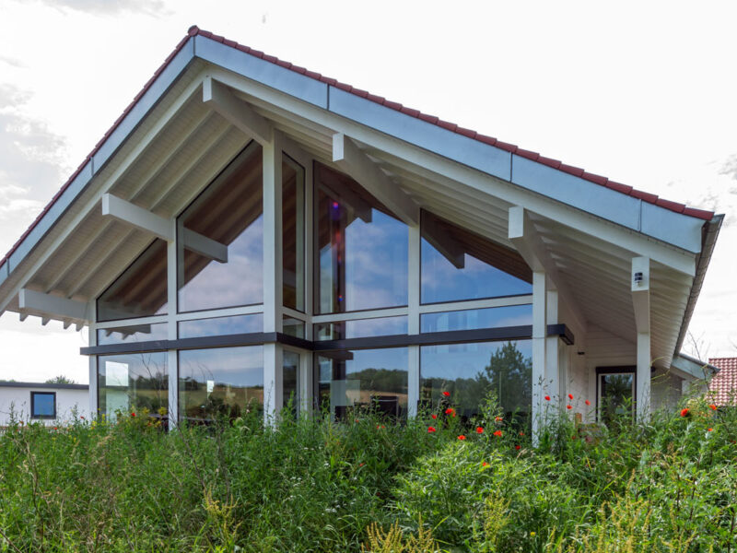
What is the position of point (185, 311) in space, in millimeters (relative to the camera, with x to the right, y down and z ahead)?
(-2880, 543, 8396)

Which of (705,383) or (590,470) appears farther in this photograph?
(705,383)

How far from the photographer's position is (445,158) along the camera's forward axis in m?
5.52

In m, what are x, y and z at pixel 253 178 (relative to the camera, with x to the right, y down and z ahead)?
(-1.78, -1.52, 8.28)

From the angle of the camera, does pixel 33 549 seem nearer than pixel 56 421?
Yes

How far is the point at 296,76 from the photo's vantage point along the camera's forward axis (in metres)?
6.14

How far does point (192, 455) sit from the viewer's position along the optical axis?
13.0ft

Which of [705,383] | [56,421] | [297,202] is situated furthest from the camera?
[297,202]

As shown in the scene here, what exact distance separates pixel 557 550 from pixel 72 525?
3.26m

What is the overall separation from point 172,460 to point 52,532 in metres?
1.04

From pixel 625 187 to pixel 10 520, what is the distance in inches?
213

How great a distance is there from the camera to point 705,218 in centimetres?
425

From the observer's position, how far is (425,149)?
546 cm

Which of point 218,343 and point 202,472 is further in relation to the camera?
point 218,343

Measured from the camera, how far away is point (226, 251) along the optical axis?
8.31 metres

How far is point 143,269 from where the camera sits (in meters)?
9.08

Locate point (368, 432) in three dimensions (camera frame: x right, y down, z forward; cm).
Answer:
(0, 135, 461)

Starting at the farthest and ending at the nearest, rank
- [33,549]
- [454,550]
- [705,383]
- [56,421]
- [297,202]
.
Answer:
1. [297,202]
2. [56,421]
3. [705,383]
4. [33,549]
5. [454,550]

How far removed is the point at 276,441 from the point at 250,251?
4.04 metres

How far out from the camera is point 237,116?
7.19 m

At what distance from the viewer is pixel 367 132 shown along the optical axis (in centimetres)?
592

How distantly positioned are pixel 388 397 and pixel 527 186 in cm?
368

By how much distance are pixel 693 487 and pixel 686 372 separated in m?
8.57
